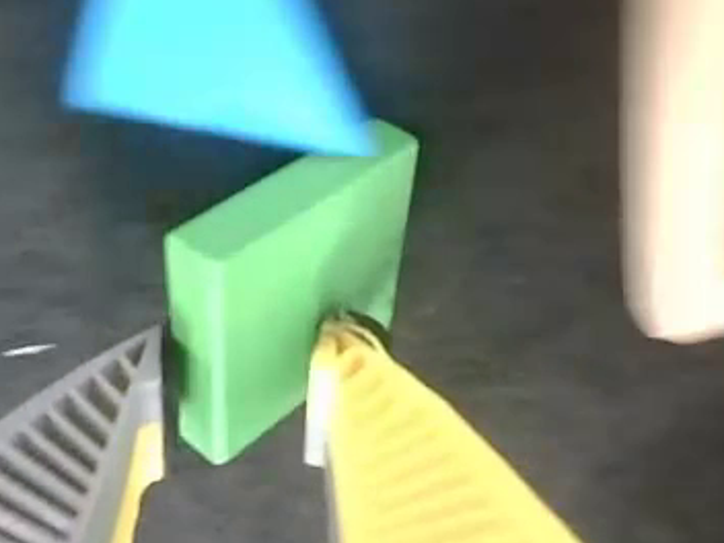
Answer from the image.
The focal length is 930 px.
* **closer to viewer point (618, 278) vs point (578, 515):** Point (618, 278).
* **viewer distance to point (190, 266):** 0.110 meters.
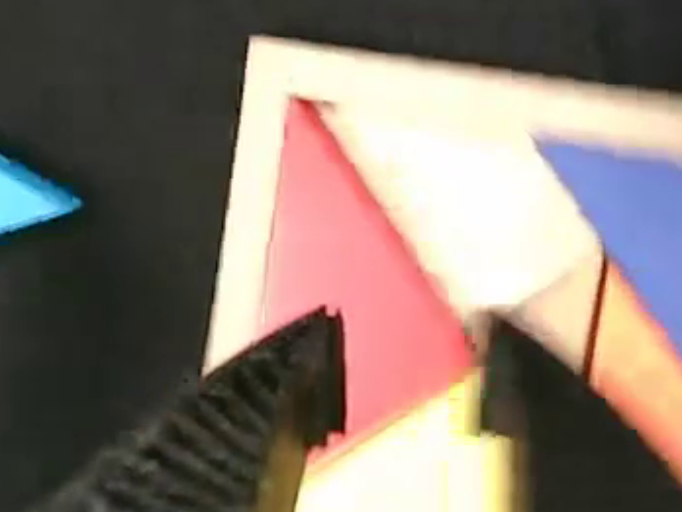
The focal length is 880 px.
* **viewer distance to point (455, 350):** 0.187 meters.
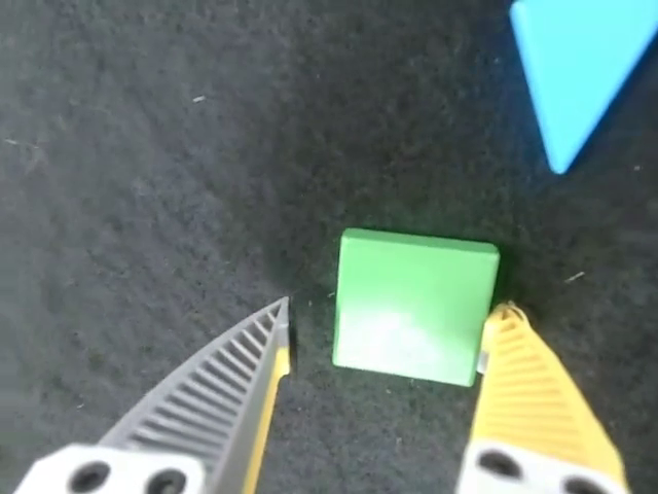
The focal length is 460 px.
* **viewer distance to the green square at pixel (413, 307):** 0.109 meters.
